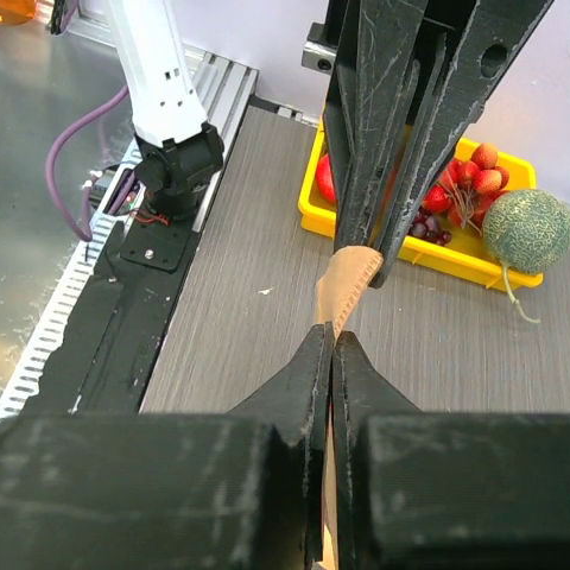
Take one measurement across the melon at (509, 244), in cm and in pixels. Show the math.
Real size ≈ 10.0 cm
Opposite edges: (481, 233), (552, 263)
Size in pixels = √((552 − 481)² + (263 − 233)²) = 77 px
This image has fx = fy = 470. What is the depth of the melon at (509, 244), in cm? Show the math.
Distance = focal length × real size ÷ size in pixels = 470 × 10.0 ÷ 77 = 61.0 cm
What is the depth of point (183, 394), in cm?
51.6
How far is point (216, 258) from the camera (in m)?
0.606
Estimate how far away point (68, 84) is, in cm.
65.8
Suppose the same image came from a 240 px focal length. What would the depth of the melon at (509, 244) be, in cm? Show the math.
Distance = focal length × real size ÷ size in pixels = 240 × 10.0 ÷ 77 = 31.2 cm
